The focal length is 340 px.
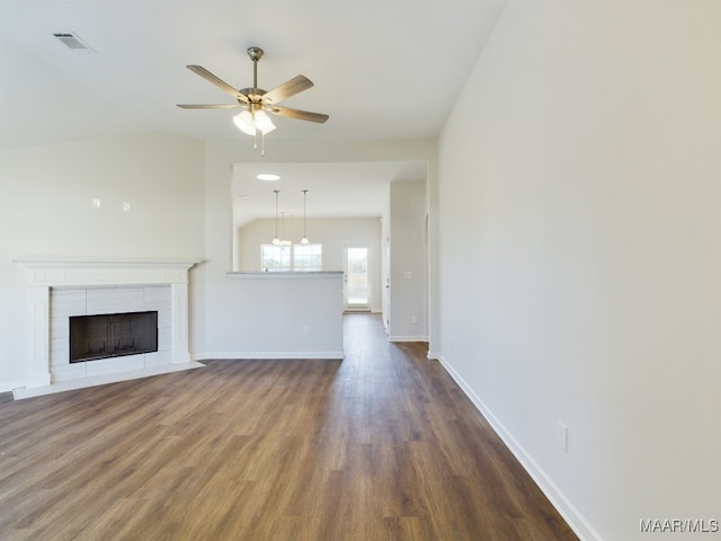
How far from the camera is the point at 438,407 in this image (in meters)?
2.97

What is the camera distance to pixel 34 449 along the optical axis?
229cm

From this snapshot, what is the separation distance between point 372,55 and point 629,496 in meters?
3.11

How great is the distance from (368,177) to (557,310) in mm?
4234

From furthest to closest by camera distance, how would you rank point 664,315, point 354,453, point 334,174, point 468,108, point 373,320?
point 373,320 → point 334,174 → point 468,108 → point 354,453 → point 664,315

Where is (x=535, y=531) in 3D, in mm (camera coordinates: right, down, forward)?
(795, 1183, 1544)

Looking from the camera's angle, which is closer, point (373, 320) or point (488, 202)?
point (488, 202)

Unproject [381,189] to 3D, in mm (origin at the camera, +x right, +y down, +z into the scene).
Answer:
(393, -1518, 6410)

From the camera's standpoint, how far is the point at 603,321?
1.36 metres

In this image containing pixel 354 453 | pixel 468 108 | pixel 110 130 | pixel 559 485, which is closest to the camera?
pixel 559 485

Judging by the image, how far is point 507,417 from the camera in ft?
7.63

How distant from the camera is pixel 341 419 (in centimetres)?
274

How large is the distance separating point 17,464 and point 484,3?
418 cm

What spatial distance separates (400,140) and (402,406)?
3.36m

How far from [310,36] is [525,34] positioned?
4.87 feet

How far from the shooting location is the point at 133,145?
4125 mm

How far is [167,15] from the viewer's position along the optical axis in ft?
7.61

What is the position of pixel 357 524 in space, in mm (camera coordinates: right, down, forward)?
(-13, 1199, 1605)

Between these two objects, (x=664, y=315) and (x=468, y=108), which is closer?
(x=664, y=315)

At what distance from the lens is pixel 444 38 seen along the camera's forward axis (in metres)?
2.59

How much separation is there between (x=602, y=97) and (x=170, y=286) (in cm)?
462

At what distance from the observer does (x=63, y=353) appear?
3.66m

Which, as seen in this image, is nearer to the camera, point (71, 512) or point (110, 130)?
point (71, 512)
